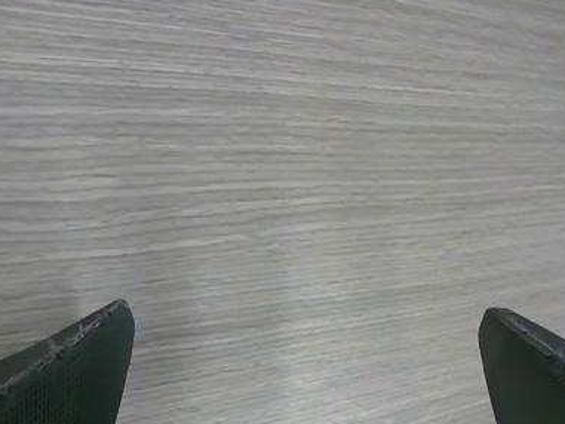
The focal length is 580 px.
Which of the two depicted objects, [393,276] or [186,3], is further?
[393,276]

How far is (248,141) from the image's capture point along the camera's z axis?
23.8 cm

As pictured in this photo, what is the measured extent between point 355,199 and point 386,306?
49 millimetres

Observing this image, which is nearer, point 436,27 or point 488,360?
point 488,360

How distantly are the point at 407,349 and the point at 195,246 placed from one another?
10.6 cm

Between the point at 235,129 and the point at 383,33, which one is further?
the point at 383,33

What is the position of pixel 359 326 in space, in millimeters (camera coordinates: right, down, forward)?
(33, 49, 245)

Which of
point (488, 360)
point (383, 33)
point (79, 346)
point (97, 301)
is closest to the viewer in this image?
point (79, 346)

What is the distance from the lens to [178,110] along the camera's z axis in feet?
0.747

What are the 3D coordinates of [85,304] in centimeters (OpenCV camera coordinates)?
(-6.6, 3.1, 19.9)

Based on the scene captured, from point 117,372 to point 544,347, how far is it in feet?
0.315

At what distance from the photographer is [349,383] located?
0.237 metres

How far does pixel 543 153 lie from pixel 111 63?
23.3cm

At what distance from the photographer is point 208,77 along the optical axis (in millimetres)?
236

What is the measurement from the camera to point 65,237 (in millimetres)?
200

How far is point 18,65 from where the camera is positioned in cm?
20.5

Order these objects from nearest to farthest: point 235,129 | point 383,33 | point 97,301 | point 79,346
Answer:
point 79,346, point 97,301, point 235,129, point 383,33

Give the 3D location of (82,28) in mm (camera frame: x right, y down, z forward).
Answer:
(-71, -65, 217)

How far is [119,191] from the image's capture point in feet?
0.694

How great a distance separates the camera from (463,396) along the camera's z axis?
0.262 meters

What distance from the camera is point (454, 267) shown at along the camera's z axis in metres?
0.275

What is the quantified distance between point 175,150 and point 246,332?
2.91 inches

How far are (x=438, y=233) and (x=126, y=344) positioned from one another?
172 mm
